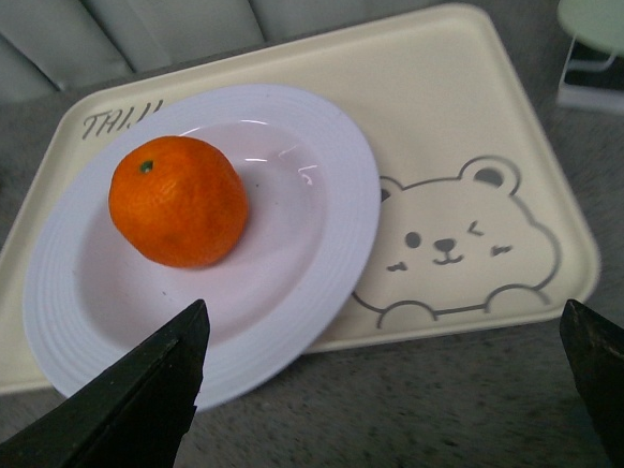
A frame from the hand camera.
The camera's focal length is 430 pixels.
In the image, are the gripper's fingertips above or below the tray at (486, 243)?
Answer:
below
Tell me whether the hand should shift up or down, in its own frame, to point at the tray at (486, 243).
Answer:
down
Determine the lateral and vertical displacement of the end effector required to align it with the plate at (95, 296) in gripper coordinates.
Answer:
left by 15.2 cm and down by 9.6 cm
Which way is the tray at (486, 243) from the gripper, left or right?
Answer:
right
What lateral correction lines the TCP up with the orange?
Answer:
left by 9.0 cm
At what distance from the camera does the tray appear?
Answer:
23.6 cm
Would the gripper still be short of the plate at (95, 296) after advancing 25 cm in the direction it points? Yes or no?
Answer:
no
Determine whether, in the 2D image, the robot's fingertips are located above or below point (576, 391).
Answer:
above
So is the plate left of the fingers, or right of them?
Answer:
left
